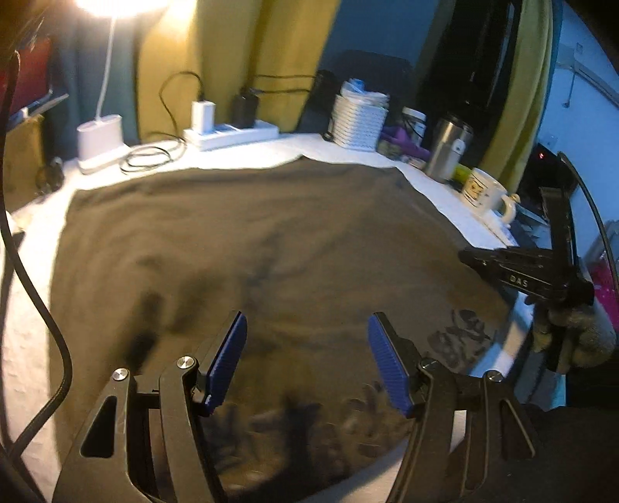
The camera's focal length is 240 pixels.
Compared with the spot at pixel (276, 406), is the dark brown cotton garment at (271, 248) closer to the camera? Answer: no
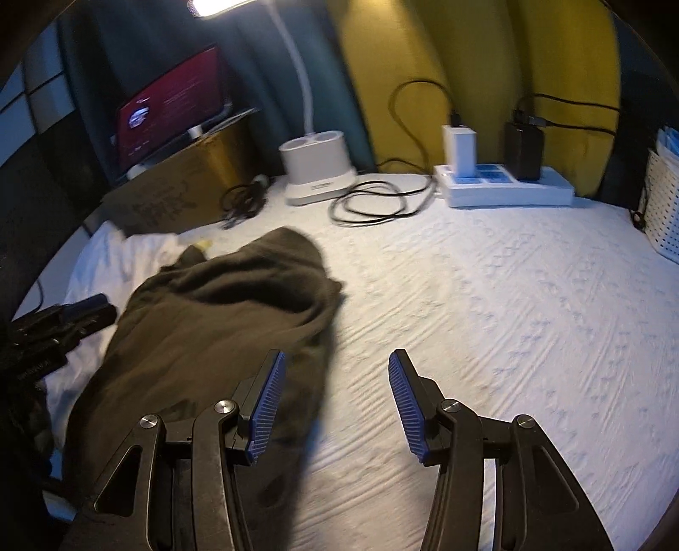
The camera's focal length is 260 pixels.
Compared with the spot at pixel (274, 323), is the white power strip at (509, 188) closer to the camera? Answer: no
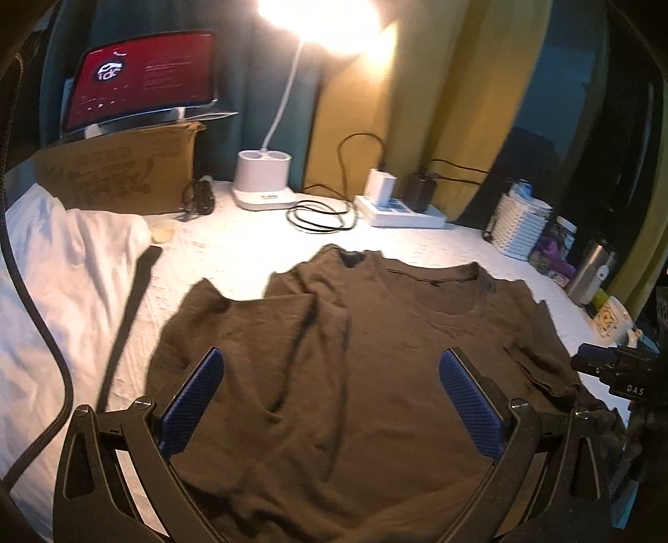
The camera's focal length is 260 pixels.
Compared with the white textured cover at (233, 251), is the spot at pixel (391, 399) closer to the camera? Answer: yes
